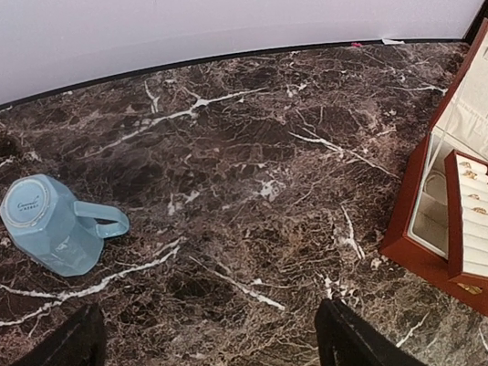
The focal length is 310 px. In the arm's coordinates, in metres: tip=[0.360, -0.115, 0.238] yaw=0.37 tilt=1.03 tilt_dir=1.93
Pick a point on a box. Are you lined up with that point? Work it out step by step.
Box: pixel (466, 121)
Going straight down, the gripper lands at: (207, 338)
Offset right in the image ≈ 0.352 m
Offset up in the image ≈ 0.209 m
Image right, in the arm's axes = (cos(yaw), sin(yaw)) = (cos(0.37), sin(0.37)) = (0.932, 0.362)
Image up, in the arm's axes = (-sin(yaw), cos(yaw)) = (-0.362, 0.932)
Move = offset right · image right + offset up · image up = 0.352 · (0.932, 0.362) + 0.209 · (-0.362, 0.932) = (0.252, 0.322) m
Target = tip + move = (0.360, -0.115) + (0.252, 0.322) = (0.612, 0.207) m
Distance to move = √(0.252² + 0.322²) = 0.409 m
Lined up (within 0.02 m)? 0.409 ≥ 0.02, so no
